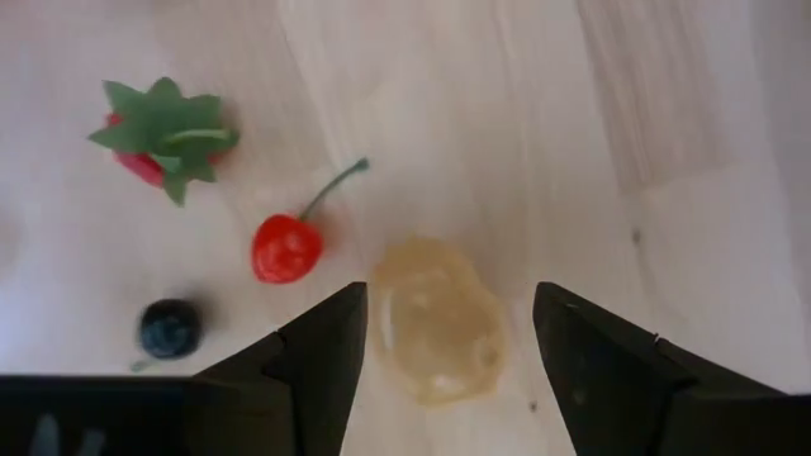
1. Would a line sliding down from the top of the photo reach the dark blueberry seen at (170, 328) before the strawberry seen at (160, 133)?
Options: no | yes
no
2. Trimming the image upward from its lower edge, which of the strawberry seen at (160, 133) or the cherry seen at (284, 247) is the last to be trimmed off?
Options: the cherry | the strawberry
the strawberry
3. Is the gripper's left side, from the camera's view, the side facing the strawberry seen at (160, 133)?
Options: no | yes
yes
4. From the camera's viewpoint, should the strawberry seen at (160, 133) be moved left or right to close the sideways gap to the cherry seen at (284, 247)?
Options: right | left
right
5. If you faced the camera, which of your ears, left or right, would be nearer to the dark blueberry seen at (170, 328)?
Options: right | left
right
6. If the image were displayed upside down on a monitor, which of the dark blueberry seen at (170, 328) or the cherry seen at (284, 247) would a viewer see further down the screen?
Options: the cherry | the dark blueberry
the cherry
